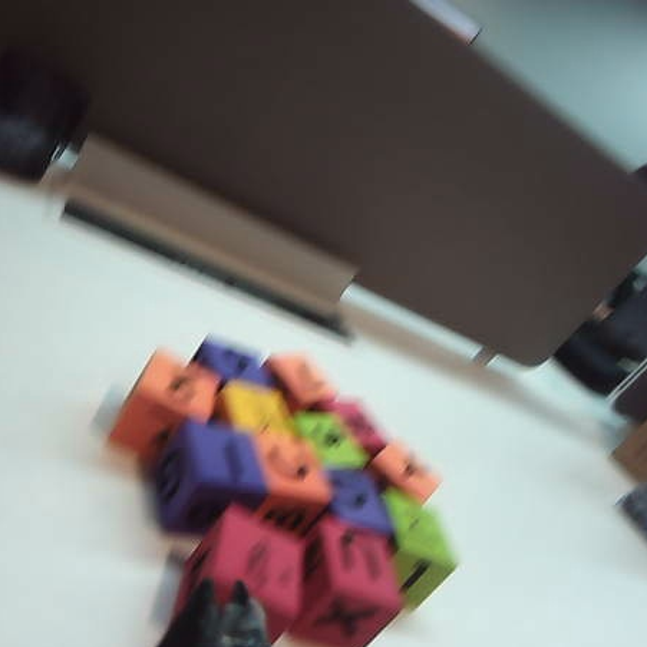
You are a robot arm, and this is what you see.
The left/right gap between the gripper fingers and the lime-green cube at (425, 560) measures 0.10 metres right.
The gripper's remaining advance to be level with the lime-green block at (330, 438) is 0.33 metres.
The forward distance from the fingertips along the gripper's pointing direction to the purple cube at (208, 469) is 0.24 metres.
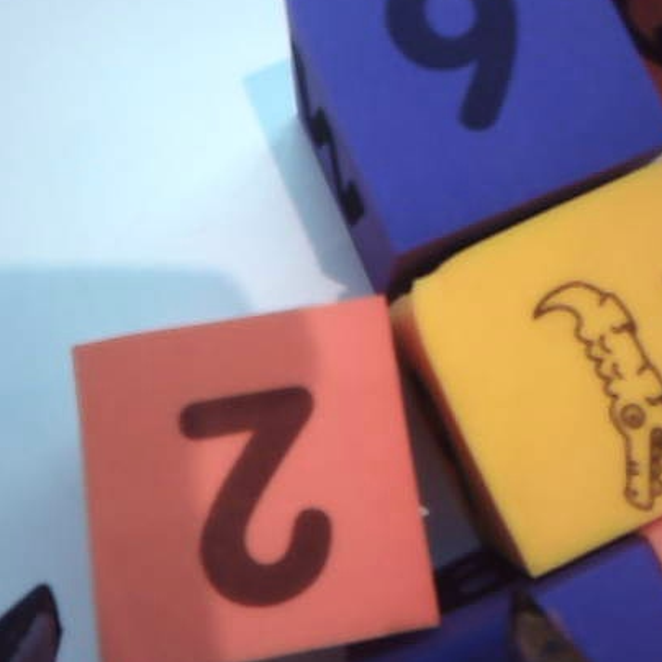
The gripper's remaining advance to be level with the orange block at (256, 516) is 0.02 metres.
